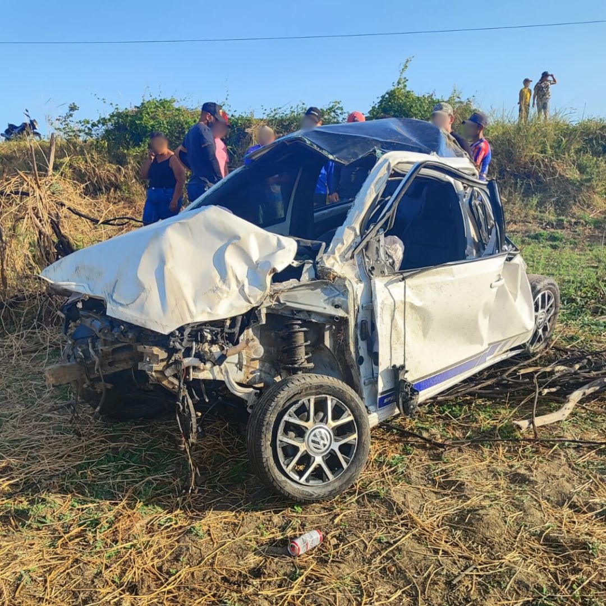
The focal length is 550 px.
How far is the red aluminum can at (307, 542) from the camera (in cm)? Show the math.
Opposite edges: (288, 552), (322, 533)
Physical size ≈ 20.8 cm
Apparent size = √((322 − 288)² + (552 − 533)²) = 39 px
Distance from the camera = focal length × physical size ÷ apparent size = 550 × 20.8 ÷ 39 = 293.3 cm
